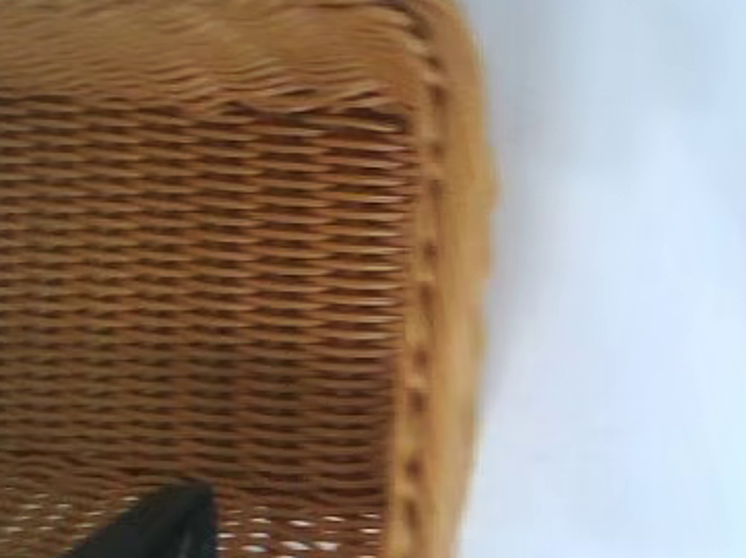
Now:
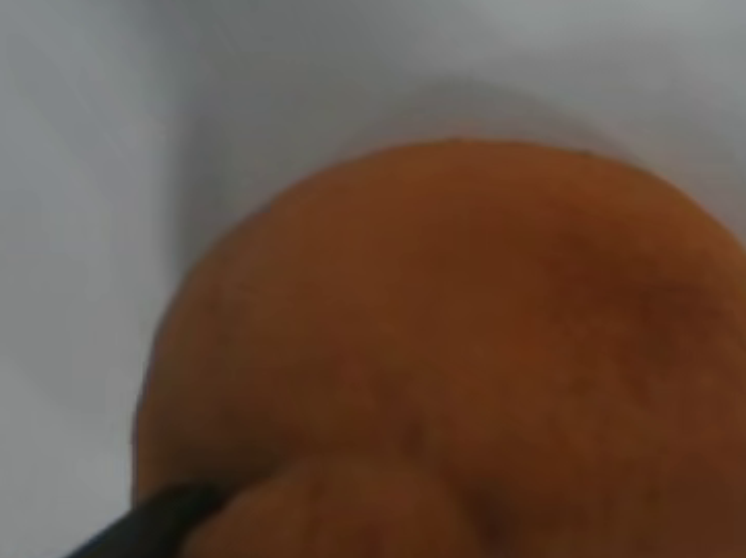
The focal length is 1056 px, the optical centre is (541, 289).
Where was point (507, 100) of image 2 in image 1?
out of view
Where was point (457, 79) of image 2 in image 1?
out of view
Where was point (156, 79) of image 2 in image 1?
out of view
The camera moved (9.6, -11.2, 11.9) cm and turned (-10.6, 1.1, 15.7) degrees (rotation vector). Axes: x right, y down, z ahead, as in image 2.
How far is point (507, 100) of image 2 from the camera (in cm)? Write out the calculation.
Match in image 1: out of view, so can't triangulate
Depth by eye: about 14.7 cm
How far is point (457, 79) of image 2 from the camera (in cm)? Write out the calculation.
Match in image 1: out of view, so can't triangulate
Depth by eye: about 14.8 cm
